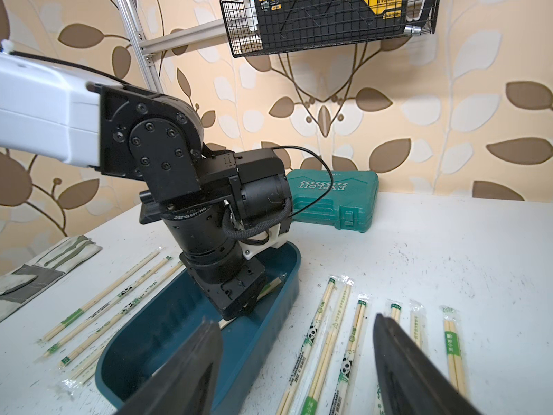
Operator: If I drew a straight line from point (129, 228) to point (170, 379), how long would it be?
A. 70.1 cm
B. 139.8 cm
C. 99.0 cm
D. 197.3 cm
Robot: A. 70.1 cm
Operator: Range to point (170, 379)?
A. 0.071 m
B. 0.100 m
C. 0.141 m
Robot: A. 0.071 m
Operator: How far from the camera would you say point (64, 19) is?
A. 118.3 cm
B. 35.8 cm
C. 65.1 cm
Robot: C. 65.1 cm
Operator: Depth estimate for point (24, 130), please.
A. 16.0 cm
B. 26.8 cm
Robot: A. 16.0 cm
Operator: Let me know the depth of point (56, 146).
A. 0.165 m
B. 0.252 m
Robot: A. 0.165 m
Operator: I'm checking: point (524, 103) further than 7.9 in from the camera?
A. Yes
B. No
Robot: A. Yes
